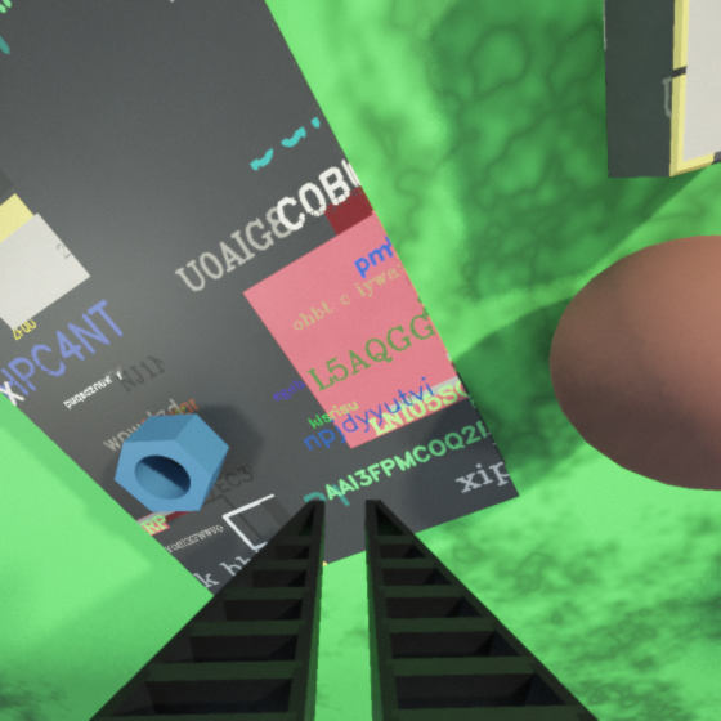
If I'm looking through this camera, how far away is the surface at [326, 206]? Roughly is fine.
Answer: 0.09 m.
Does the book near [215, 281] lie farther from the camera than the ball near [648, 362]? Return a boolean.
Answer: True
What's the range from the camera to the nut near [165, 475]? Roughly is fine.
Answer: 0.12 m.
Estimate how far from the lens the surface at [165, 340] is. Roughly is fine.
Answer: 0.11 m.
Checking: how far is the surface at [48, 519] from my camera right now? Roughly is fine.
Answer: 0.17 m.
